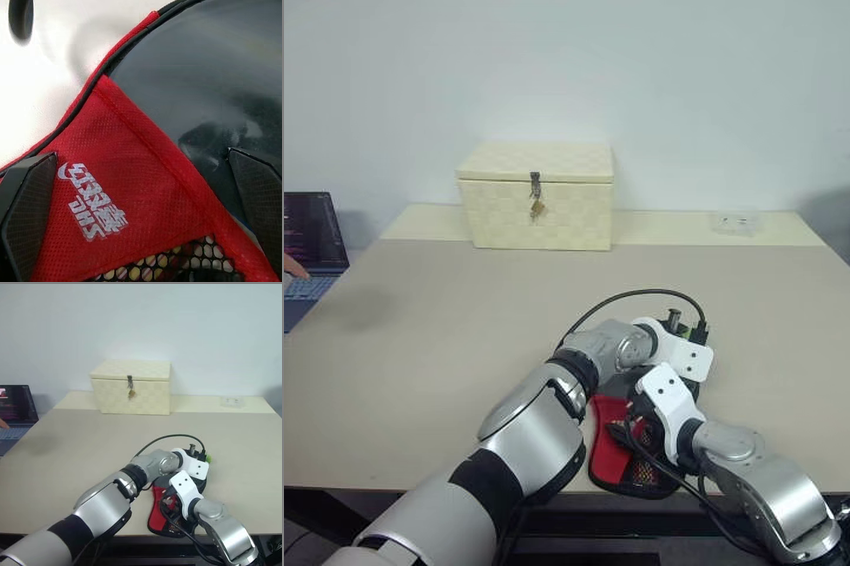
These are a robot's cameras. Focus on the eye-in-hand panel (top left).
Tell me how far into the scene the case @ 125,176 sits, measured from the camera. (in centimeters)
Around 9.7 centimeters.
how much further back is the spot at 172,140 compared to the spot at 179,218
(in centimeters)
Around 2.2 centimeters.
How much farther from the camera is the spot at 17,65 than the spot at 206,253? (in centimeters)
Around 5.3 centimeters.
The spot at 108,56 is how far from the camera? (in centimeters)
Around 12.3 centimeters.
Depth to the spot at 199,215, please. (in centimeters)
Around 9.2 centimeters.
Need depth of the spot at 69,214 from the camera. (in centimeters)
Around 8.7 centimeters.
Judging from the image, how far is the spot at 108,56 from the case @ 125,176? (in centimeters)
Around 6.1 centimeters.
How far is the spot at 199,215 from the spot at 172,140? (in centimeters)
Around 3.4 centimeters.
